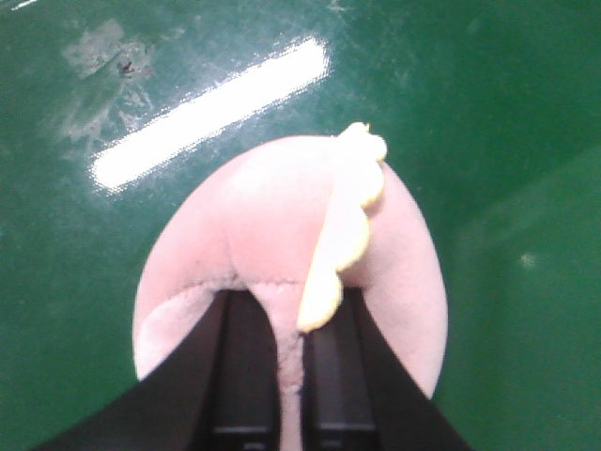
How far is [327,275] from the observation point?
3.80 inches

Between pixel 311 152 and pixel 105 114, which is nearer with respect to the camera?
pixel 311 152

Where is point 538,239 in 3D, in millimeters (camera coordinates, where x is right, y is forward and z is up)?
(90, 166, -12)

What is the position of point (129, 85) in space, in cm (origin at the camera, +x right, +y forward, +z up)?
(-6.0, 17.8, 4.6)

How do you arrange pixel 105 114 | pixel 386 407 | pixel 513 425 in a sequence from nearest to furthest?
pixel 386 407 < pixel 513 425 < pixel 105 114

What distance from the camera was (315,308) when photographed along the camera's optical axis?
0.095 meters

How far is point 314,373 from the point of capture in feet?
0.268

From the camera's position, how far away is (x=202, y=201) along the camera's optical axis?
0.390ft

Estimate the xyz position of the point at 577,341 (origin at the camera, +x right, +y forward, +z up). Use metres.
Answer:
(0.098, 0.156, -0.046)

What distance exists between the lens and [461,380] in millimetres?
152

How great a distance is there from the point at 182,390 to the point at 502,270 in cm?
12.9

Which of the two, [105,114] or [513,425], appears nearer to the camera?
[513,425]

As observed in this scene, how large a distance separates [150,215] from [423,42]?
0.126 m

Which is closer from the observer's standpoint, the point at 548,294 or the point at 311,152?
the point at 311,152

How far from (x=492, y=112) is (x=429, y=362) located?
0.101 metres

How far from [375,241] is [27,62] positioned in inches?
6.01

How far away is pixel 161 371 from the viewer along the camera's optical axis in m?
0.077

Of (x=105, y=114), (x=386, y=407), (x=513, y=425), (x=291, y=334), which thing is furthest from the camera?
(x=105, y=114)

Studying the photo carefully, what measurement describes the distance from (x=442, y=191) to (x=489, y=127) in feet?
0.107

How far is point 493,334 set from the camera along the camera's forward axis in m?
0.156

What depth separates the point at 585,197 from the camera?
0.559ft

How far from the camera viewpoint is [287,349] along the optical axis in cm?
9.4

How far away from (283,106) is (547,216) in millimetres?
105
